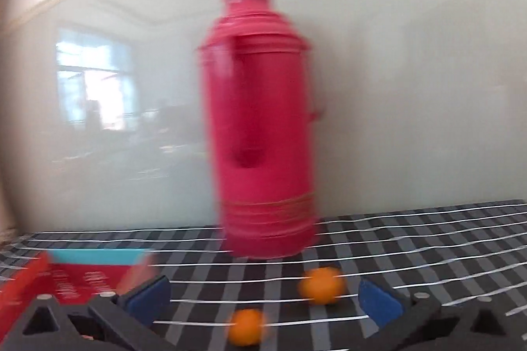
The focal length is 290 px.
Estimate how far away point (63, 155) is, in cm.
50.4
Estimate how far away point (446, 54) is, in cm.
40.4
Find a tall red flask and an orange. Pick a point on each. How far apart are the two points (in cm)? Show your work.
Tall red flask: at (251, 52), depth ≈ 29.2 cm
Orange: at (321, 285), depth ≈ 27.1 cm
Difference in the image plane ≈ 25.9 cm
Depth difference = 29.2 − 27.1 = 2.1 cm
Distance = √(difference in the image plane² + depth difference²) = √(25.9² + 2.1²) = 26.0 cm
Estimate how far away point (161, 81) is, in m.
0.455
